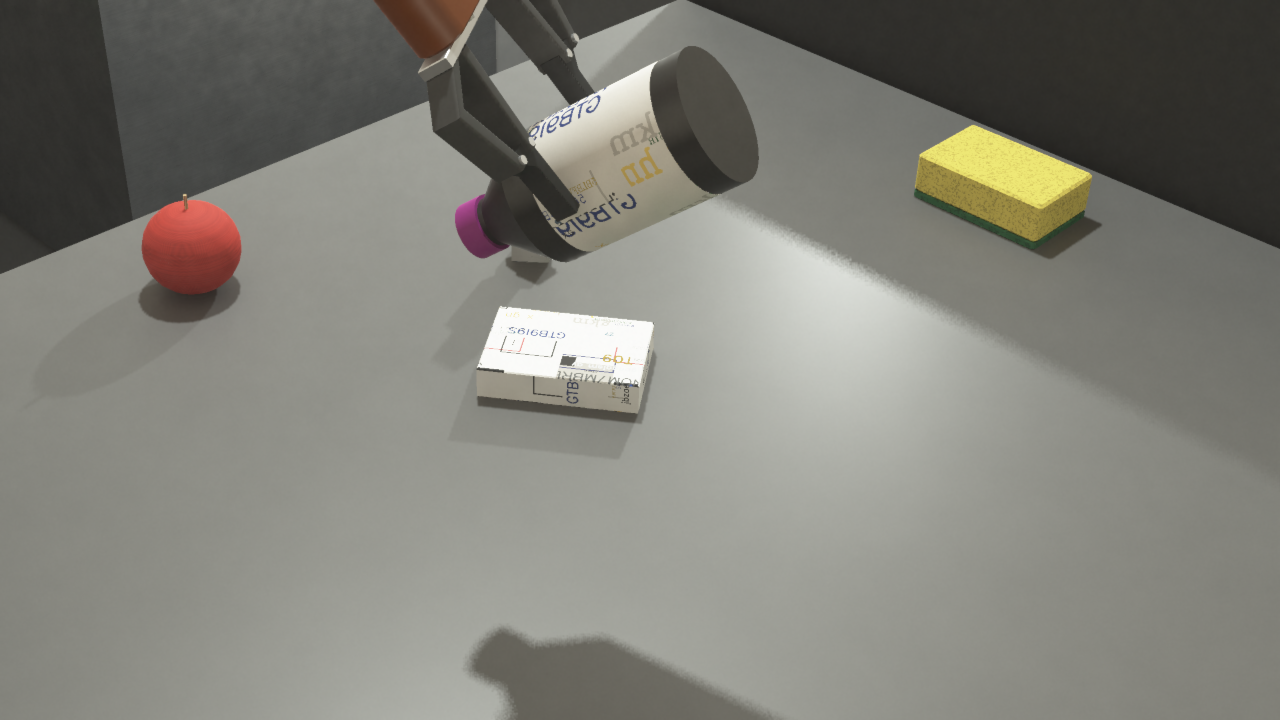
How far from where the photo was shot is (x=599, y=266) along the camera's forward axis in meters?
1.220

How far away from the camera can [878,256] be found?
124.3 cm

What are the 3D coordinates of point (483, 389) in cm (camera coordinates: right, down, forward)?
(-9.7, 1.8, 108.8)

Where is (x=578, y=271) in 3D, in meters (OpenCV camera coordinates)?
(-0.043, -0.062, 1.214)

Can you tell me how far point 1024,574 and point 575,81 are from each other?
373 millimetres

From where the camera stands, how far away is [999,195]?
125.6cm

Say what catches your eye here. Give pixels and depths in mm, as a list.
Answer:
- box [566, 360]: 1090 mm

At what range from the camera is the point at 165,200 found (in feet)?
7.806

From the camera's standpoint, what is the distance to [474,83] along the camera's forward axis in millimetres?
785

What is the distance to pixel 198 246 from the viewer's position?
1.139 m

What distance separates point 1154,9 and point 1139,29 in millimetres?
20

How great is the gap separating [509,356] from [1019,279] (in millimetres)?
376

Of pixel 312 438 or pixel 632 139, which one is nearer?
pixel 632 139

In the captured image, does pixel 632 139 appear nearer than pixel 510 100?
Yes

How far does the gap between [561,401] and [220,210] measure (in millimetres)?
274

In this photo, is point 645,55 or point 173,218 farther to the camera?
point 645,55

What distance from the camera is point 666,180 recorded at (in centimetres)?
80.6

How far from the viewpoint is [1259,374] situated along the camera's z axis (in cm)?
113.9
